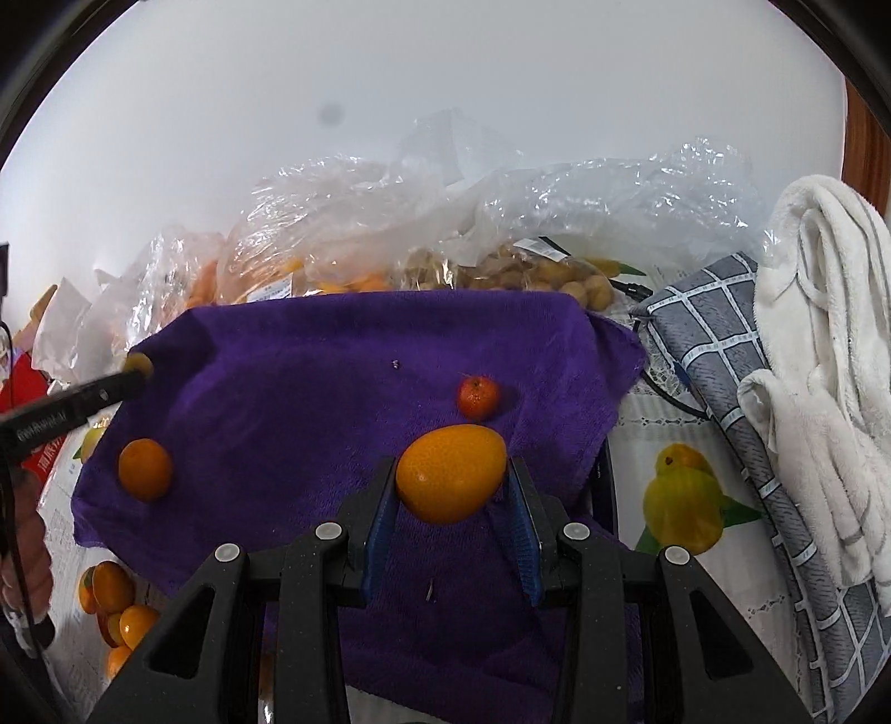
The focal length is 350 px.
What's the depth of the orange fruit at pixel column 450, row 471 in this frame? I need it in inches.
4.0 inches.
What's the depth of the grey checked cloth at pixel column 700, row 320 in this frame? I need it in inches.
6.6 inches.
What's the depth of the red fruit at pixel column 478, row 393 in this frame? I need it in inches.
6.8 inches.
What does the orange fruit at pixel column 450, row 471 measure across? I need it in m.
0.034 meters.
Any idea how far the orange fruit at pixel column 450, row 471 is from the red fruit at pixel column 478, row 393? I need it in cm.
7.4 centimeters.
